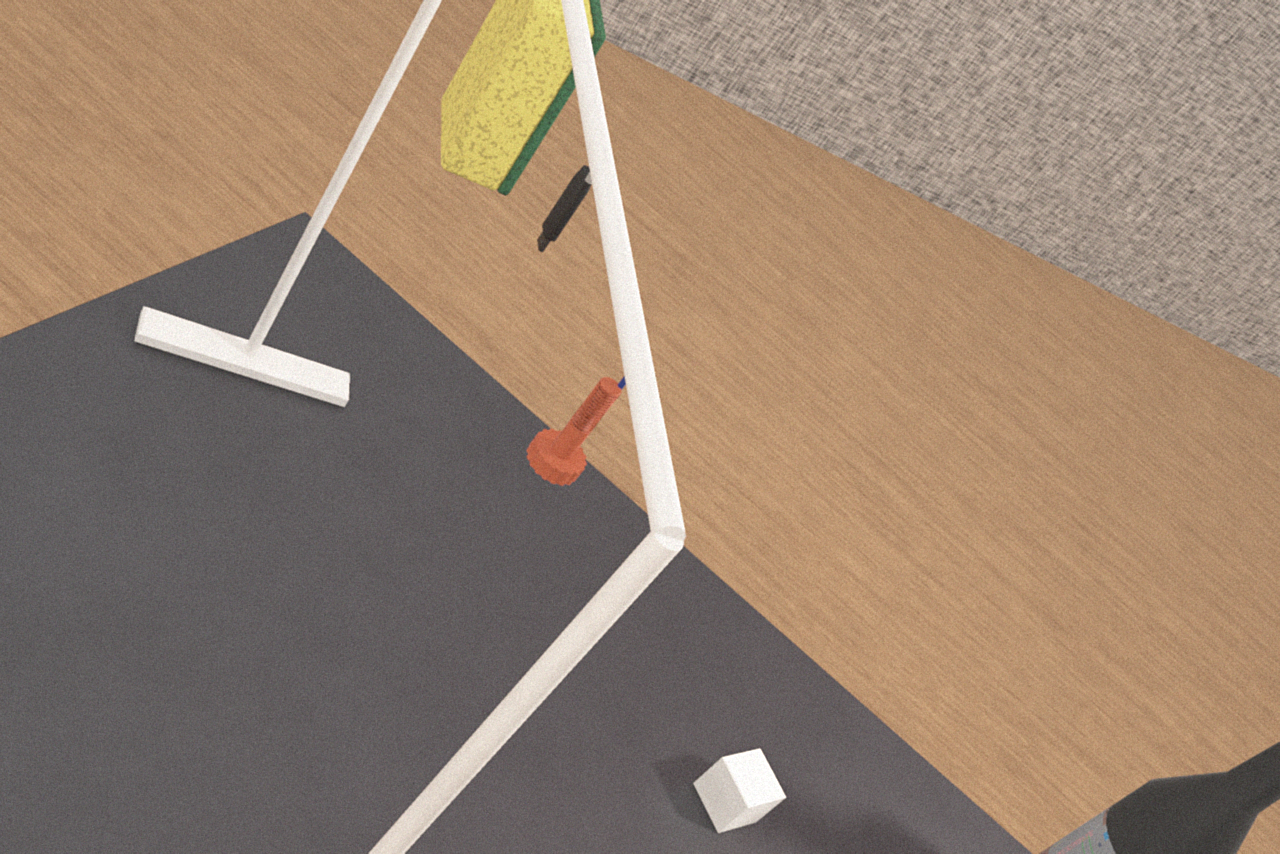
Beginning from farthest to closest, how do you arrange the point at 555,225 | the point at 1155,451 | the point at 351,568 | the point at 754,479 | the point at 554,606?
1. the point at 1155,451
2. the point at 754,479
3. the point at 554,606
4. the point at 351,568
5. the point at 555,225

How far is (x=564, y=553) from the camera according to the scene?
1042 mm

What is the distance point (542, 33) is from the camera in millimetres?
613

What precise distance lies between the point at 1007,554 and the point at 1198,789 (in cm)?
192.0

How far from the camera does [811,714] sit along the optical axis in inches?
42.24

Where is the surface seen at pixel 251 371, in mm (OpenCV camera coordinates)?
(-290, -41, 978)

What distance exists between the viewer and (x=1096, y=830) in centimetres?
93.4

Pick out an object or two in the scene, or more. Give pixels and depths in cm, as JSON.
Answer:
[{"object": "plug", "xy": [564, 208], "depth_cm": 49.5}, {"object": "bolt", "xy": [564, 446], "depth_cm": 42.2}]

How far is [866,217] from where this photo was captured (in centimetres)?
358.2

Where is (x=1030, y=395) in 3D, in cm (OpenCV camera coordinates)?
(100.9, -8.1, 337.9)

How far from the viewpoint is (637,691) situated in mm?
984

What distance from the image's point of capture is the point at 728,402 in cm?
257.4

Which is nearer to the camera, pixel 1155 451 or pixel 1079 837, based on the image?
pixel 1079 837

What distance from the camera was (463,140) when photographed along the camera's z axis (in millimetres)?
650

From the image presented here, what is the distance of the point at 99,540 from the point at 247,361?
0.666 ft

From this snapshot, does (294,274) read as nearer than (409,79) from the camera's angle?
Yes

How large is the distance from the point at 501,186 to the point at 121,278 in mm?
1419

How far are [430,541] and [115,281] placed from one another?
3.764 feet
